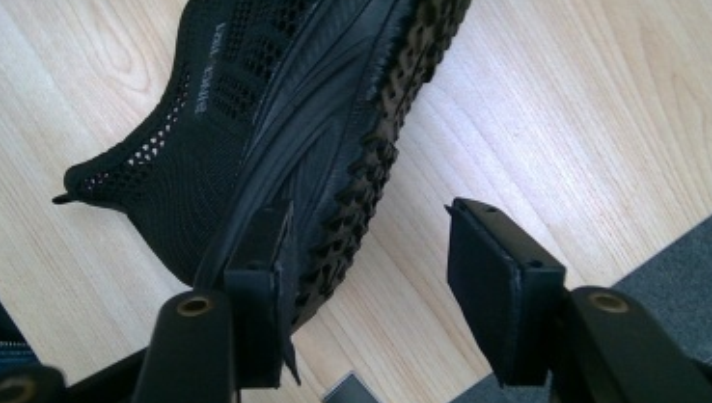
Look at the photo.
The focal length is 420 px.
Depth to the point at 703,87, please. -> 228 millimeters
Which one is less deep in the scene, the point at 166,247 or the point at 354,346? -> the point at 166,247
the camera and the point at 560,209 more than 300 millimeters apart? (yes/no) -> no
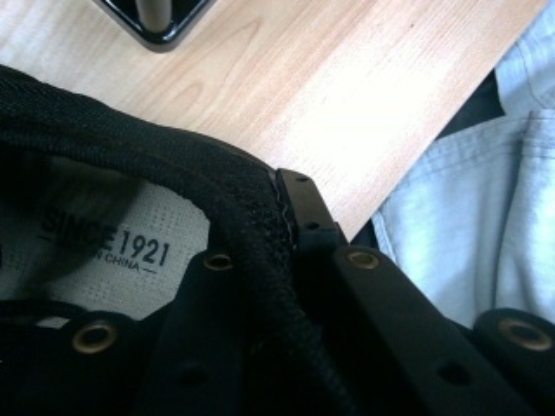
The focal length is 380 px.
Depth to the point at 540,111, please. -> 282 millimeters
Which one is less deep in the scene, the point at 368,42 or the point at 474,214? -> the point at 368,42
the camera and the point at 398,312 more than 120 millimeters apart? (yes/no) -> no
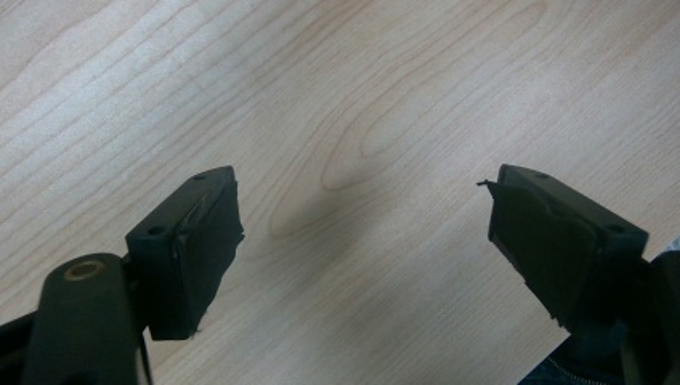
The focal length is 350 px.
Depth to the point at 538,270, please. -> 84 millimeters
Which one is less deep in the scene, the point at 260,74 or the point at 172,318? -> the point at 172,318
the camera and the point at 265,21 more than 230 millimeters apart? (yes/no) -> no
